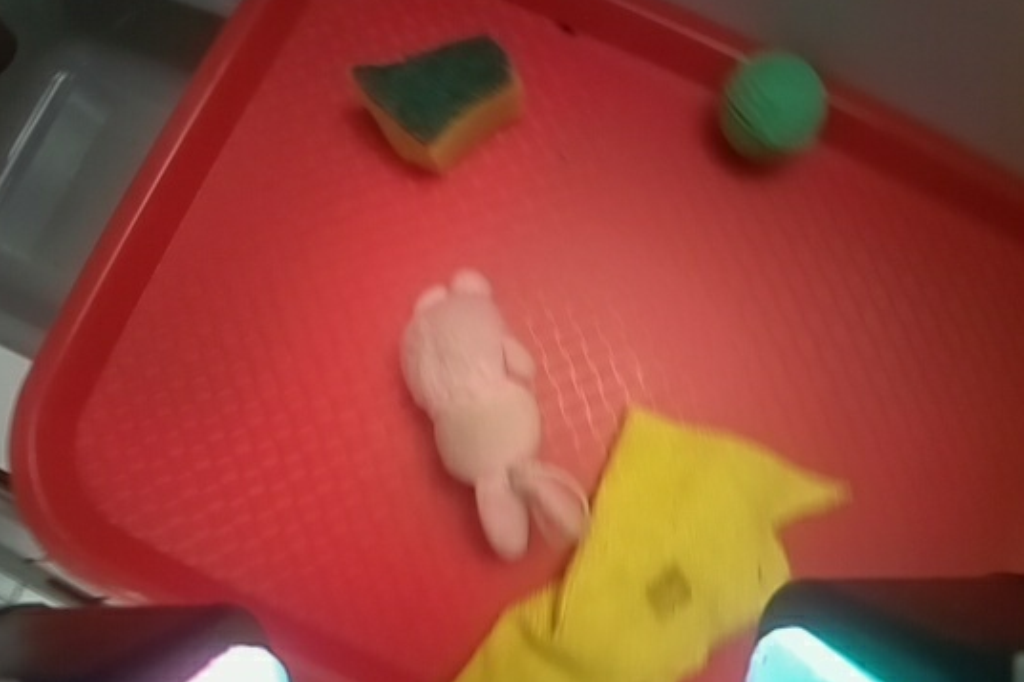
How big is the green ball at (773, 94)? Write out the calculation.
Physical size ≈ 4.4 cm
Opposite edges: (773, 52), (773, 157)
Size in the image = 157 − 52 = 105 px
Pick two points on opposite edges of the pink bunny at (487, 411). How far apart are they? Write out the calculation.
Physical size ≈ 10.5 cm
Opposite edges: (431, 289), (542, 530)
Size in the image = √((542 − 431)² + (530 − 289)²) = 265 px
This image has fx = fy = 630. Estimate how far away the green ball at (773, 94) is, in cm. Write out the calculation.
Distance = focal length × physical size / size in the image = 630 × 4.4 / 105 = 26.4 cm
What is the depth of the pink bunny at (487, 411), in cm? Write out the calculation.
Distance = focal length × physical size / size in the image = 630 × 10.5 / 265 = 25.0 cm
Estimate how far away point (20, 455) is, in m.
0.233
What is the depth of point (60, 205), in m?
0.271
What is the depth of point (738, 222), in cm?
27.1
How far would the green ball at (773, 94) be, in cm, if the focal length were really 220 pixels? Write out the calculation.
Distance = focal length × physical size / size in the image = 220 × 4.4 / 105 = 9.2 cm
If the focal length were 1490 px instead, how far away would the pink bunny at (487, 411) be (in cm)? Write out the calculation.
Distance = focal length × physical size / size in the image = 1490 × 10.5 / 265 = 59.0 cm
